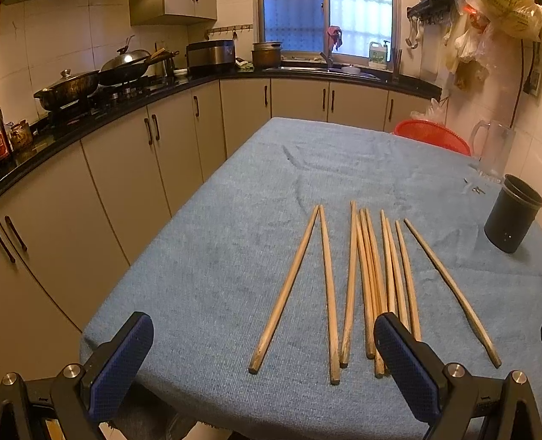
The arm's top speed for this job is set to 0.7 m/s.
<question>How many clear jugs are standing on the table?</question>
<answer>There is one clear jug on the table.</answer>
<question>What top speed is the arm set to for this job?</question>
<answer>0.7 m/s</answer>
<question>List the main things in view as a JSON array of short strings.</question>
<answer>["wooden sticks", "table with a blue-grey cover", "pans", "cabinets", "black countertop", "window", "red basin", "clear jug", "dark cup", "plastic bags", "gripper jaws"]</answer>
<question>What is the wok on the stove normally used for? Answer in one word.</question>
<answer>Cooking</answer>
<question>The red basket at [432, 135] to pixel [190, 42], how far?</question>
<answer>~2066 millimeters</answer>
<question>How do the red basket at [432, 135] and the blue tablecloth at [224, 252] compare, which is closer to the camera?</question>
<answer>the blue tablecloth</answer>
